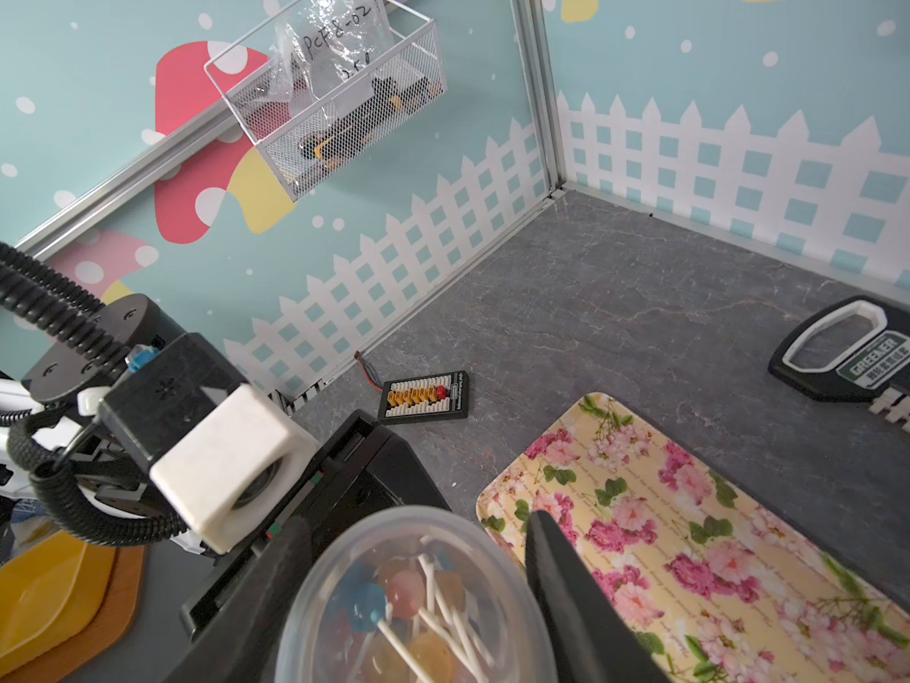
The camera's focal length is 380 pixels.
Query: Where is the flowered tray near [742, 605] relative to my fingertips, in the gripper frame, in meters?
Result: Shift 0.283 m right, 0.254 m down and 0.134 m forward.
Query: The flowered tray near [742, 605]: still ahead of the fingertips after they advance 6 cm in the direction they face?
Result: Yes.
